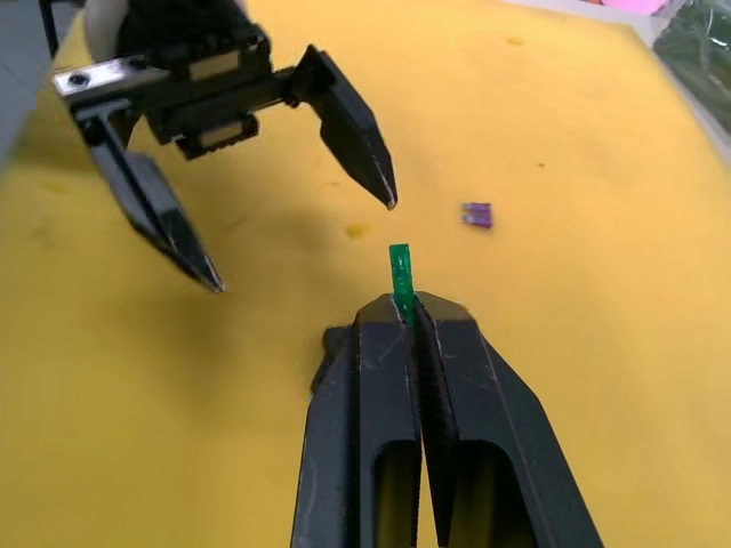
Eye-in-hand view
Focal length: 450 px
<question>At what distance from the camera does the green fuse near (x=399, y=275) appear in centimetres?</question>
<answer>10.0 cm</answer>
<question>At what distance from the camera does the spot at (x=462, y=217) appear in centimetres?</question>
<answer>26.6 cm</answer>
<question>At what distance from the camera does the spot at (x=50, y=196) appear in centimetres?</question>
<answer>21.5 cm</answer>
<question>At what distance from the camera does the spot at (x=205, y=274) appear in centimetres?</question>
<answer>14.4 cm</answer>
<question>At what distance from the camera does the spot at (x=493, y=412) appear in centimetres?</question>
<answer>6.3 cm</answer>
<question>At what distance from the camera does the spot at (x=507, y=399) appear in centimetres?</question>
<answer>6.6 cm</answer>
